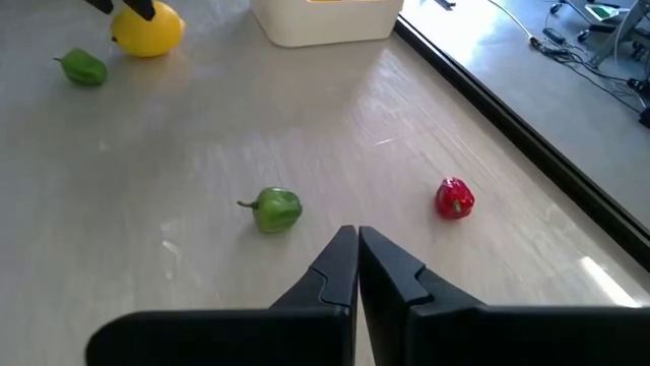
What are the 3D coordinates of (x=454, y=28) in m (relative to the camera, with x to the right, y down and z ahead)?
(0.953, -1.192, 2.541)

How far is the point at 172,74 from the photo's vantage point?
0.342 meters

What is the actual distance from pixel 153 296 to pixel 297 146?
0.543 ft

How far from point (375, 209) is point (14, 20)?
1.433 feet

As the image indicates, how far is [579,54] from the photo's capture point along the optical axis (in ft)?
8.571

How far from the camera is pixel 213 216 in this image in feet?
0.811

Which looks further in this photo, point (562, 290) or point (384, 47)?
point (384, 47)

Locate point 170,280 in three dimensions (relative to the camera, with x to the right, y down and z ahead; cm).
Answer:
(-10.5, 6.3, 21.3)

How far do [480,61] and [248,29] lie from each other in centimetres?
226.9

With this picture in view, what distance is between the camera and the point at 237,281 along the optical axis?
0.722 ft

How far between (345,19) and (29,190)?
1.171ft

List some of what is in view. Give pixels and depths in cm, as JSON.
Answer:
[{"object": "red berry", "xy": [454, 198], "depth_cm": 26.9}]

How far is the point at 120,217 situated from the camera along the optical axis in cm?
23.4

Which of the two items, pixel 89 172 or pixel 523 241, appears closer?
pixel 89 172

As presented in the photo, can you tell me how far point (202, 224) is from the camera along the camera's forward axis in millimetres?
241

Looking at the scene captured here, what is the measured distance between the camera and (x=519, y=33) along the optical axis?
8.831 ft

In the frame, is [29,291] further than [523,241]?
No

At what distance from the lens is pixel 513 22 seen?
2.817 meters
